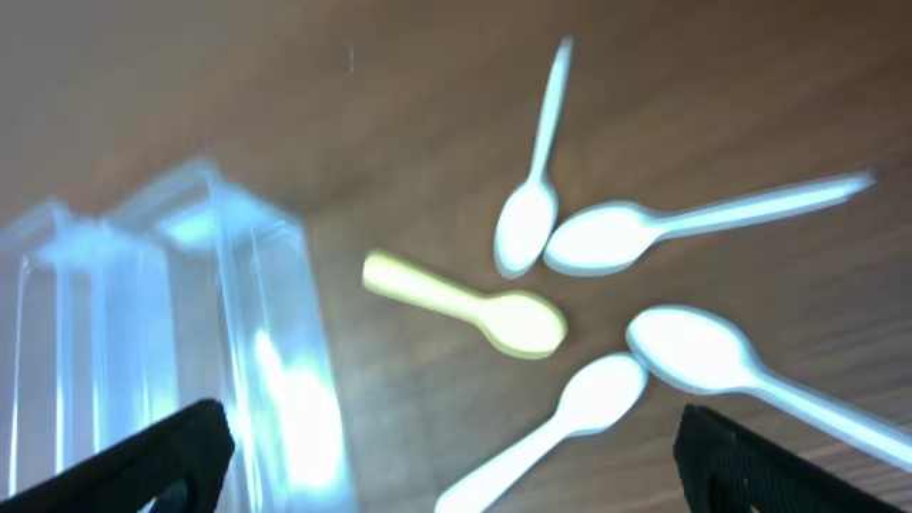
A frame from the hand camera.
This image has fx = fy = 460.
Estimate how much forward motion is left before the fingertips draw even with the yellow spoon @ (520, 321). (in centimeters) Something like 18.4 centimeters.
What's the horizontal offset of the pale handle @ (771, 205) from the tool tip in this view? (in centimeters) From here, 18.2 centimeters right.
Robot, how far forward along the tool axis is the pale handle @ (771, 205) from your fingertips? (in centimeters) The pale handle @ (771, 205) is 18.0 centimeters ahead.
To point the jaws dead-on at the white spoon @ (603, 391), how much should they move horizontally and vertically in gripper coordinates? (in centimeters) It's 9.0 centimeters right and 11.8 centimeters down.
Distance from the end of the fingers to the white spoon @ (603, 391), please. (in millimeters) 209 millimeters away.
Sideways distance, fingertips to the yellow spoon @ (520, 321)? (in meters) 0.044 meters right, approximately.
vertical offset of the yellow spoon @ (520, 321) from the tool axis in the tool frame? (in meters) Move the gripper 0.093 meters down.
